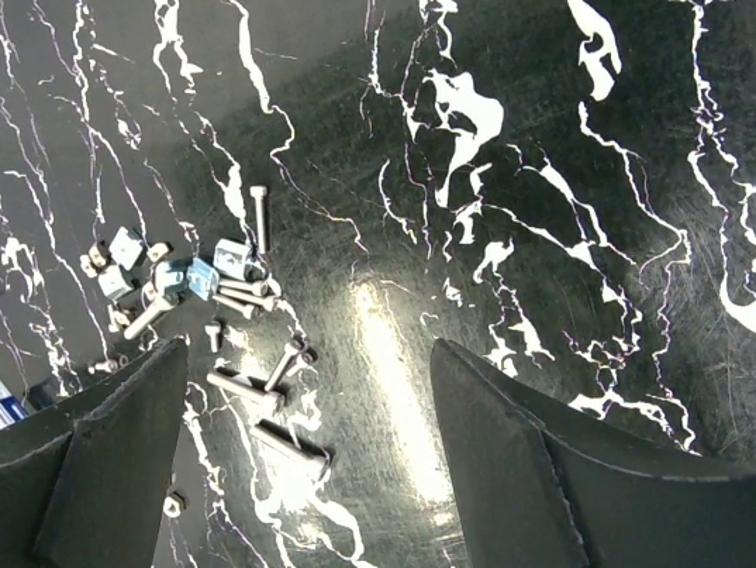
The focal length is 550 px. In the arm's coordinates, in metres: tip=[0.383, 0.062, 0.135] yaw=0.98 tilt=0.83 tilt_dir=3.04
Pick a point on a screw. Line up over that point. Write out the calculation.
Screw: pixel (316, 462)
Going straight down, the gripper lands at: (429, 282)
Gap right in the image ≈ -0.058 m
Gap up in the image ≈ -0.102 m
Image right, in the arm's axes = (cos(yaw), sin(yaw)) = (cos(0.98), sin(0.98)) = (0.557, 0.830)
Image up, in the arm's axes = (-sin(yaw), cos(yaw)) = (-0.830, 0.557)
Move = gap right * image right + gap up * image up = -0.058 * (0.557, 0.830) + (-0.102) * (-0.830, 0.557) = (0.052, -0.105) m
Goal = tip + move = (0.383, 0.062) + (0.052, -0.105) = (0.435, -0.043) m
Distance to move = sqrt(0.052^2 + (-0.105)^2) = 0.117 m
Lined up before moving (within 0.02 m)? 0.117 >= 0.02, so no
